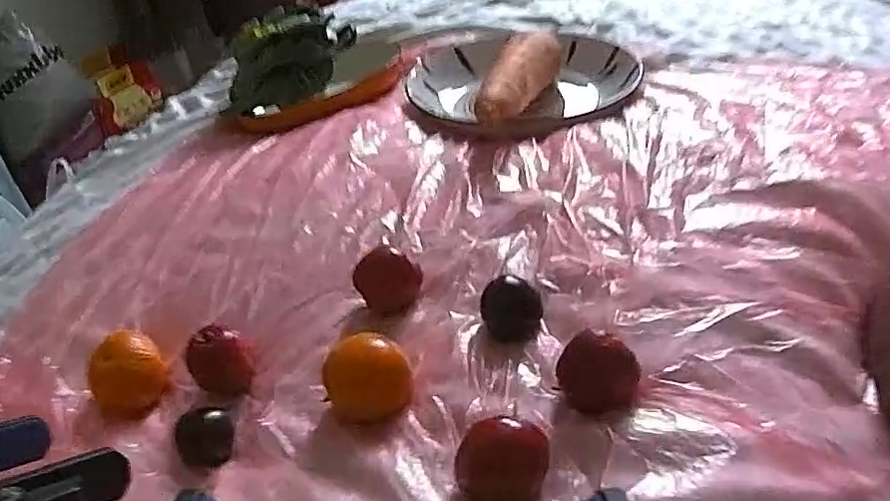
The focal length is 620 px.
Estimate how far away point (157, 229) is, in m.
0.41
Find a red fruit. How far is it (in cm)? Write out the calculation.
Position in the image: (501, 461)
Edges: (456, 453), (546, 476)
Size in the image = sqrt((546 - 456)^2 + (476 - 453)^2) = 93 px
True size ≈ 3.3 cm
Depth = focal length * true size / size in the image = 620 * 3.3 / 93 = 22.0 cm
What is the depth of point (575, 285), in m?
0.28
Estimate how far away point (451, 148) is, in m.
0.40
